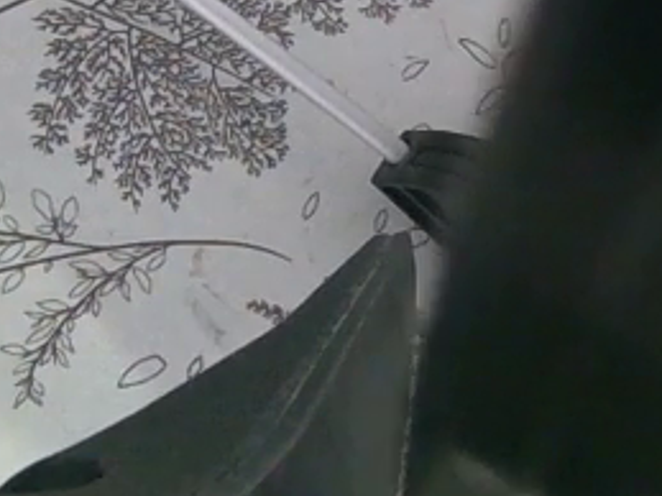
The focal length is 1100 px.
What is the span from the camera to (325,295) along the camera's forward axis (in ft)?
0.398

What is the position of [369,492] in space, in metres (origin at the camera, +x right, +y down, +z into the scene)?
(0.005, 0.024, 0.116)

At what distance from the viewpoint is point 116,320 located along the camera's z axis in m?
0.202

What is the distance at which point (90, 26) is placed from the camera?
0.203 metres

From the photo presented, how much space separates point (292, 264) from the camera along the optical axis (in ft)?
0.709

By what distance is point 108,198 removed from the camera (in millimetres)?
202

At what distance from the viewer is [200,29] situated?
212 mm

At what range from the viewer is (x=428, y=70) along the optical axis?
9.18 inches

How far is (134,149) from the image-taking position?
0.671 feet

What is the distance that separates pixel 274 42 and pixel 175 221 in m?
0.040

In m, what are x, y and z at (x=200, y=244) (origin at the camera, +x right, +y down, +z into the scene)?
(-0.022, -0.001, 0.209)

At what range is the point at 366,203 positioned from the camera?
0.737 ft

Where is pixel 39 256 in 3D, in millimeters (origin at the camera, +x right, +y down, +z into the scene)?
(-47, 1, 197)
